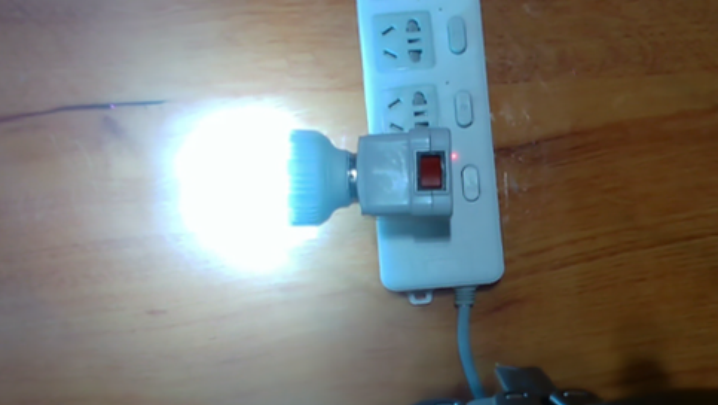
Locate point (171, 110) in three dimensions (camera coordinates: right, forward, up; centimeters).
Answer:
(-11.5, 42.5, 5.6)

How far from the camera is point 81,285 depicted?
420 mm

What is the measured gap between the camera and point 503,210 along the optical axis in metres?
0.403

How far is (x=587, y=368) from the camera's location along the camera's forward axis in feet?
1.281

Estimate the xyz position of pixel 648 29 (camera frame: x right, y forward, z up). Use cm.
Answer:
(17.7, 40.6, 10.6)

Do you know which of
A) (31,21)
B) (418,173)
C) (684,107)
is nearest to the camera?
(418,173)

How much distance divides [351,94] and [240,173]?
0.084m

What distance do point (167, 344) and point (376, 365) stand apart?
0.127 metres

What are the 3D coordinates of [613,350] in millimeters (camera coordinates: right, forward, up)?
(152, 390, -88)

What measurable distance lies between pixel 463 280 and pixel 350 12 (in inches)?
7.09

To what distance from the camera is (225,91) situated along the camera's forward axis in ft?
1.390

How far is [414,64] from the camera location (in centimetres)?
38.2

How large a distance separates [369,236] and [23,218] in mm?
211

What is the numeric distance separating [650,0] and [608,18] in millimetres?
28

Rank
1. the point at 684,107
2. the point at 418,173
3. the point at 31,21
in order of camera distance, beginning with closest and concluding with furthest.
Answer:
the point at 418,173, the point at 684,107, the point at 31,21

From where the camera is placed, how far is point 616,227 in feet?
1.302

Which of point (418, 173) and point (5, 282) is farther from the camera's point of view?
point (5, 282)

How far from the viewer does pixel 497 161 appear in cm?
40.6

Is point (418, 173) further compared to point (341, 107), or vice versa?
point (341, 107)

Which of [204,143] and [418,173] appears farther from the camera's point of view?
[204,143]

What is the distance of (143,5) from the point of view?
433 millimetres

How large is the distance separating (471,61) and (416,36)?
3.4cm

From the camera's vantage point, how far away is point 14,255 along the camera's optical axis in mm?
425
